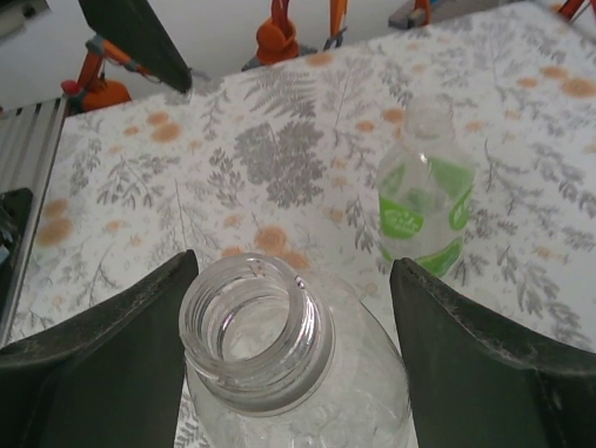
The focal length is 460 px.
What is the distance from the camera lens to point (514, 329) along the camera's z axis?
0.292ft

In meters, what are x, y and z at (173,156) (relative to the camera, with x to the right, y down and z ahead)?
(-0.151, -0.081, 0.557)

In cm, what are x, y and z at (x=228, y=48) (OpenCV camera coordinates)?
(-10.8, -27.2, 70.7)

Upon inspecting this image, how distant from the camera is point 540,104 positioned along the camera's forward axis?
0.51m

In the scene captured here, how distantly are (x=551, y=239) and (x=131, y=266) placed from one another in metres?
0.39

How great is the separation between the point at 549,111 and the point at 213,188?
382 millimetres

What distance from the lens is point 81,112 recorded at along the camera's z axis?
707 mm

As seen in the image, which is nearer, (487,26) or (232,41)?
(487,26)

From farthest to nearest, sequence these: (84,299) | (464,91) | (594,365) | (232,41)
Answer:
1. (232,41)
2. (464,91)
3. (84,299)
4. (594,365)

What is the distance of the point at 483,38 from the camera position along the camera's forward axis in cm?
62.5

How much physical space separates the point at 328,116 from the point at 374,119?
56mm

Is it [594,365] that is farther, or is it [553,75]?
[553,75]

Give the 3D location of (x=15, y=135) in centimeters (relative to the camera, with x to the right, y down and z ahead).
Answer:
(-39.8, -12.5, 64.6)

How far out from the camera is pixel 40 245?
49.2 cm

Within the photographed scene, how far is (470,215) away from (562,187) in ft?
0.31

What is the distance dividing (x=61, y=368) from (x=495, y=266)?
1.235 feet

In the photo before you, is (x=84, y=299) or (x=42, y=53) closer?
(x=84, y=299)

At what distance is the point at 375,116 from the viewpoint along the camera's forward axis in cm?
54.6

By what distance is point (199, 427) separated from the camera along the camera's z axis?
0.34m

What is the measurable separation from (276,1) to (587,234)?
51.9cm

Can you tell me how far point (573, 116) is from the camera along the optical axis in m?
0.49

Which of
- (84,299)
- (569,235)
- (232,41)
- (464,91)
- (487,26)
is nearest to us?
(569,235)

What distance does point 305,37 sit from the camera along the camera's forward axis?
2.360 feet
